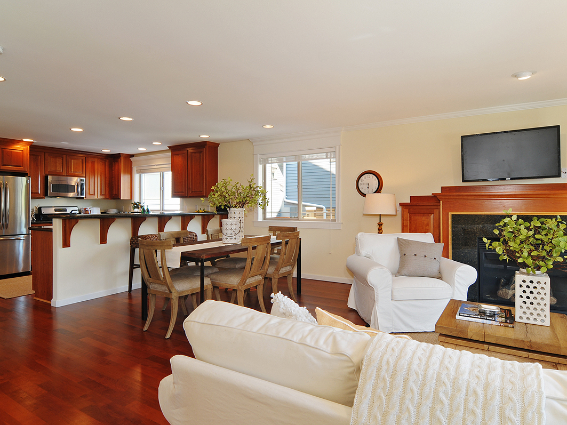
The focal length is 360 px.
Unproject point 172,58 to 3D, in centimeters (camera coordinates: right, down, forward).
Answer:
(-86, -119, 272)

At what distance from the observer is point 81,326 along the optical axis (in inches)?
131

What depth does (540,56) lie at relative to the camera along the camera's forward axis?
2769 millimetres

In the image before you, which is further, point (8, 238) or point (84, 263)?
point (8, 238)

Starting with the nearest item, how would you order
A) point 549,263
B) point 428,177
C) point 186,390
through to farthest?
1. point 186,390
2. point 549,263
3. point 428,177

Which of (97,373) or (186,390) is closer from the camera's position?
(186,390)

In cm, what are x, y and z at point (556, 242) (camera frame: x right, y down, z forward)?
(152, 17, 202)

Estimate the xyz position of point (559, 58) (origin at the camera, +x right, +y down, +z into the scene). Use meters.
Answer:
(2.13, -1.19, 2.81)

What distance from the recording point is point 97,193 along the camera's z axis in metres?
7.42

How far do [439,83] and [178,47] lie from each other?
234 cm

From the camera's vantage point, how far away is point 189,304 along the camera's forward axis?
4148 mm

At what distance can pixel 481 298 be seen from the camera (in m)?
3.95

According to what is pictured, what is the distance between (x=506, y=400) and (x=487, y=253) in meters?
3.73

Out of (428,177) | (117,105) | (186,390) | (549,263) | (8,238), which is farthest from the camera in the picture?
(8,238)

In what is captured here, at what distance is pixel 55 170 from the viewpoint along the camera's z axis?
6.70 metres

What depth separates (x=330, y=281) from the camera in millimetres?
5320

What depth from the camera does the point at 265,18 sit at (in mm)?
2166

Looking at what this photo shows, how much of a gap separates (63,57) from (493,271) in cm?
455

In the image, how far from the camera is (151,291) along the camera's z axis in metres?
3.25

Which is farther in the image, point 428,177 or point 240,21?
point 428,177

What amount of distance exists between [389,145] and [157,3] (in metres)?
3.61

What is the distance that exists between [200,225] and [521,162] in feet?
14.7

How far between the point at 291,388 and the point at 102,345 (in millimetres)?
2563
